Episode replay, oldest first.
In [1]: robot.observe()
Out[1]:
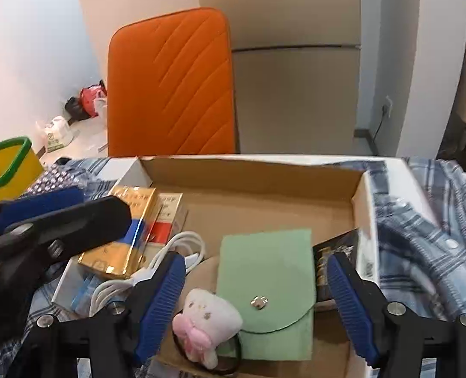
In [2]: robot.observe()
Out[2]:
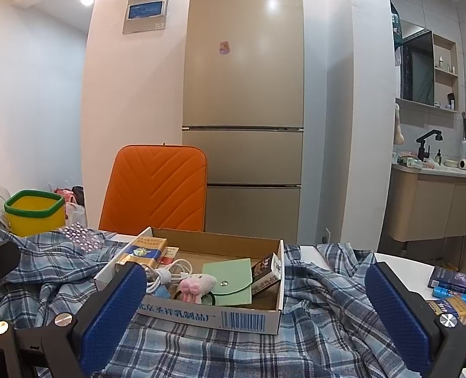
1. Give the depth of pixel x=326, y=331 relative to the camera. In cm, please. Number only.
26.0
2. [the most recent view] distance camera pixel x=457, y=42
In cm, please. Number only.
126.9
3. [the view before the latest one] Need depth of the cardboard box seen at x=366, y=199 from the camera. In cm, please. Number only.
19.2
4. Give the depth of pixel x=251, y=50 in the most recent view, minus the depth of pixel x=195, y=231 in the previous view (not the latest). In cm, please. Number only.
75.4
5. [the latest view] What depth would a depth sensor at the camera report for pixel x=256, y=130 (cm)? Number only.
107.4
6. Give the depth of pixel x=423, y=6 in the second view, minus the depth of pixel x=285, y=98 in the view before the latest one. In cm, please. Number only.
35.4
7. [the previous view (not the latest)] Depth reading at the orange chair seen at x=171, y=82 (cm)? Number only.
49.2
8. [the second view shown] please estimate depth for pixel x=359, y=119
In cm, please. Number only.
110.2
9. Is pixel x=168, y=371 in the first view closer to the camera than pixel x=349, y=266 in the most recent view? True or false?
true
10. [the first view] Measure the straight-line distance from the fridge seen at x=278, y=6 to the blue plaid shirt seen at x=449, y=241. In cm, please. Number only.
78.8
